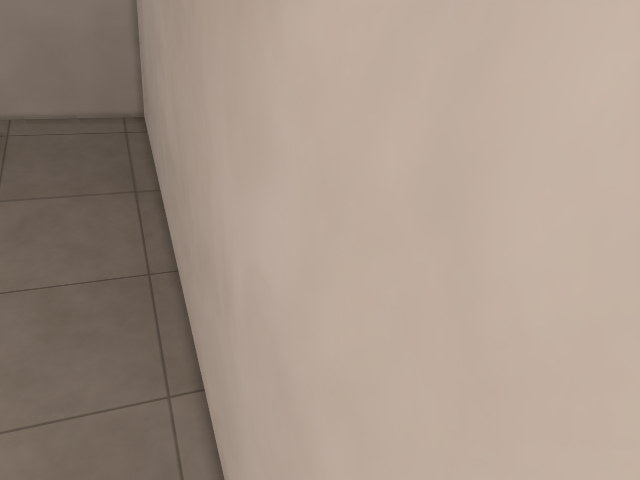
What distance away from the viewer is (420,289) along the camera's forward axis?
32.1 cm

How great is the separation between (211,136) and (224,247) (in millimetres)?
205

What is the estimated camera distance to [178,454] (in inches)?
51.01

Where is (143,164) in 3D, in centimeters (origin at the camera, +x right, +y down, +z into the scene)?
(-79.1, -33.8, 226.2)

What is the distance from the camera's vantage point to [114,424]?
1329 millimetres

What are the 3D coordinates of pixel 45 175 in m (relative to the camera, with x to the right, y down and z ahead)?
(-1.136, -0.267, 2.089)

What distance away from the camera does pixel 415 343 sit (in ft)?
1.096

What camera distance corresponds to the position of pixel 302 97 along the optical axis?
18.79 inches

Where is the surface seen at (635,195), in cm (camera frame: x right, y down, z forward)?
(11.3, -1.6, 18.1)

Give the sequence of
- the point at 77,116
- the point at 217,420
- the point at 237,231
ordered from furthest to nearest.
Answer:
the point at 77,116 → the point at 217,420 → the point at 237,231

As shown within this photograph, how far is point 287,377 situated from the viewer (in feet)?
2.066

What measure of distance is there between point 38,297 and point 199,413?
0.671 meters

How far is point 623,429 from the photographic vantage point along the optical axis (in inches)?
7.72

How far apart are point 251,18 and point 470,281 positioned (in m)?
0.470

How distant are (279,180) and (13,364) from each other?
1.243m

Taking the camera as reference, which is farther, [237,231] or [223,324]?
[223,324]

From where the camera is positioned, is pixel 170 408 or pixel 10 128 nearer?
pixel 170 408

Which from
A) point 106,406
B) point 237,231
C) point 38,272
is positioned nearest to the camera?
point 237,231

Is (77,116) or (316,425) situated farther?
(77,116)

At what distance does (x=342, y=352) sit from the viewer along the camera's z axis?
454mm

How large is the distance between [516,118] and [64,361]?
4.997 feet

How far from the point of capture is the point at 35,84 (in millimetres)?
2306

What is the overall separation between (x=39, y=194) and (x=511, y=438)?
6.986ft
